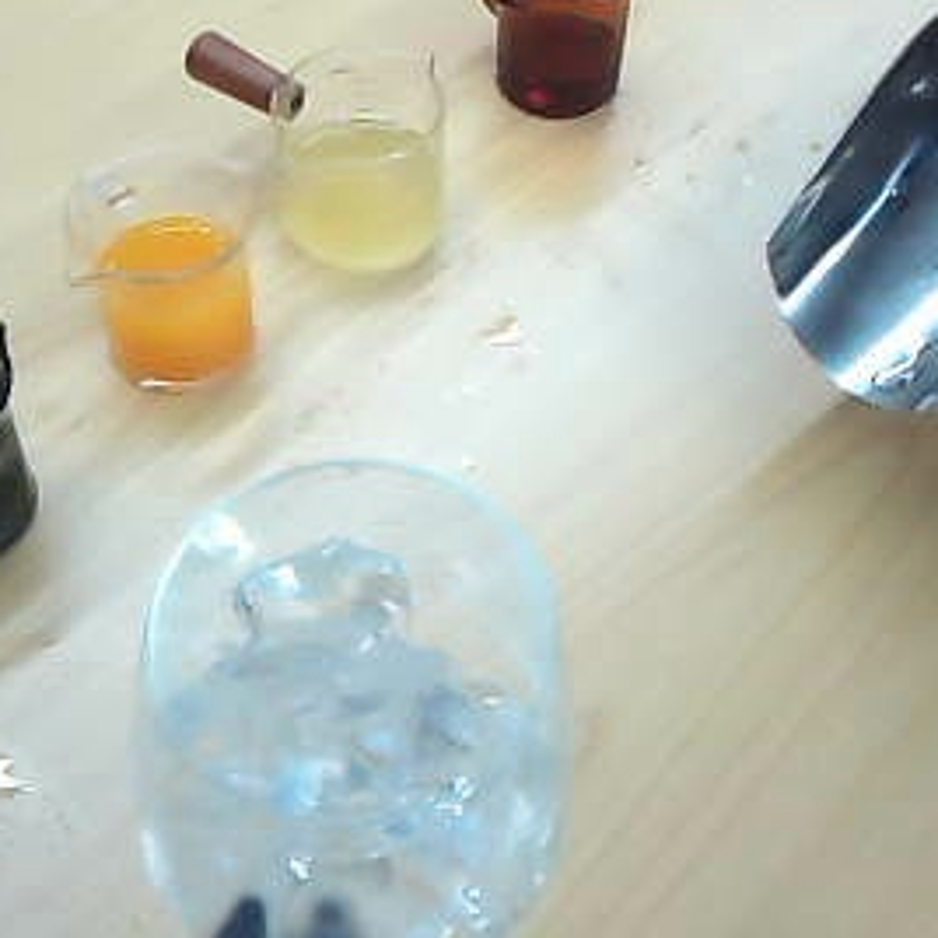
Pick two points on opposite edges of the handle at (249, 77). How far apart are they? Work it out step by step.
True size ≈ 4.7 cm
Edges: (189, 47), (301, 103)
Apparent size = √((301 - 189)² + (103 - 47)²) = 125 px
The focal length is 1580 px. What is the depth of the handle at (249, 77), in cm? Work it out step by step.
Depth = focal length × true size / apparent size = 1580 × 4.7 / 125 = 59.4 cm
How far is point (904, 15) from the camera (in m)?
0.668
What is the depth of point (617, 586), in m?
0.487
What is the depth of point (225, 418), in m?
0.526
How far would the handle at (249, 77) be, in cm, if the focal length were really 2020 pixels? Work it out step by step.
Depth = focal length × true size / apparent size = 2020 × 4.7 / 125 = 76.0 cm
